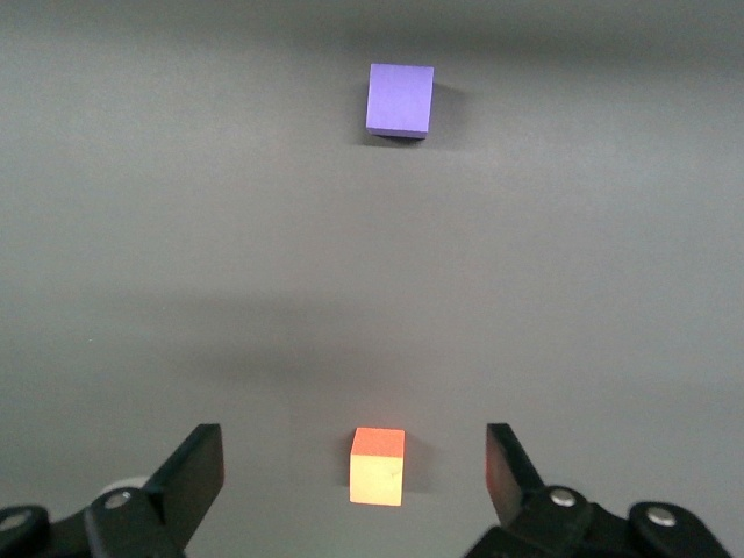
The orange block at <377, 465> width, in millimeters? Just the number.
63
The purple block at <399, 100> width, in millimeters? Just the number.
62
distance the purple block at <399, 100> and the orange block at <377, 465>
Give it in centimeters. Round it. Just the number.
40
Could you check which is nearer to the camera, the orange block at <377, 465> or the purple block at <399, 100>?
purple block
